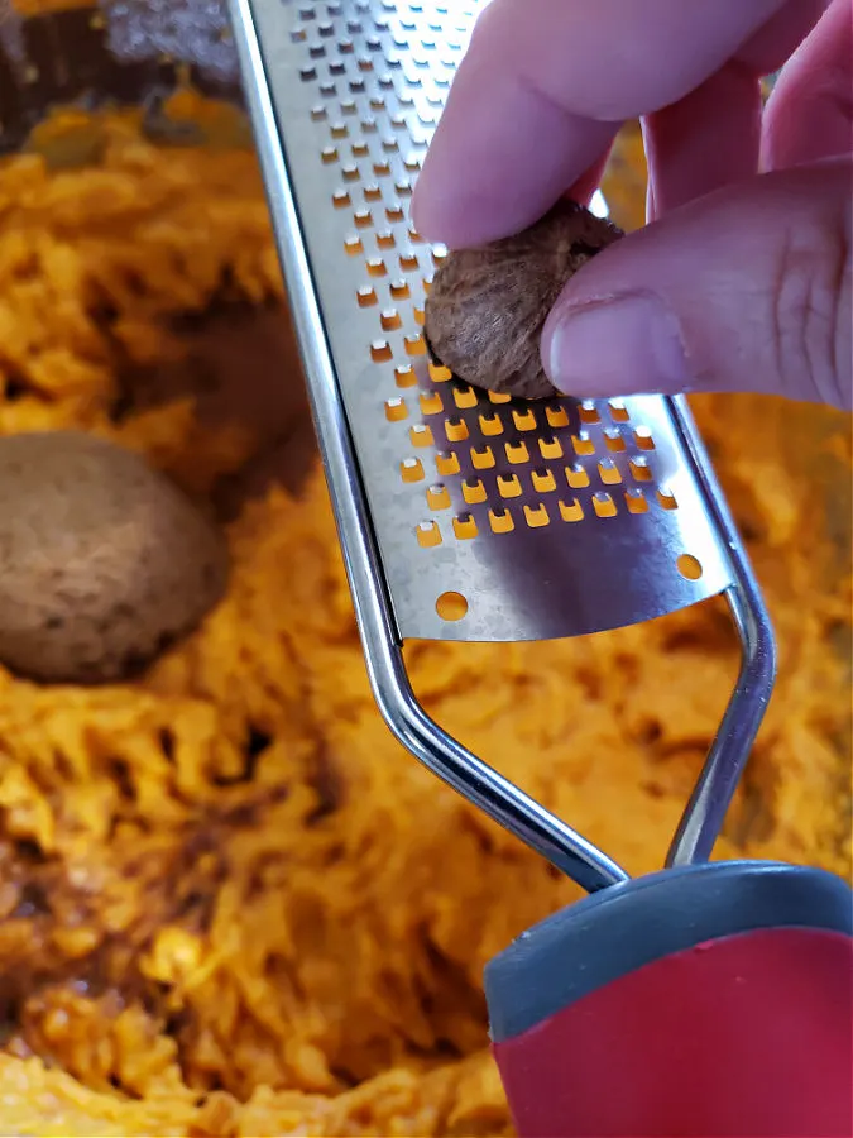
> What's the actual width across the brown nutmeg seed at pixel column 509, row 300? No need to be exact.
around 20 millimeters
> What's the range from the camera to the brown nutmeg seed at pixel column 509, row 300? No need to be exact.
around 126 millimeters
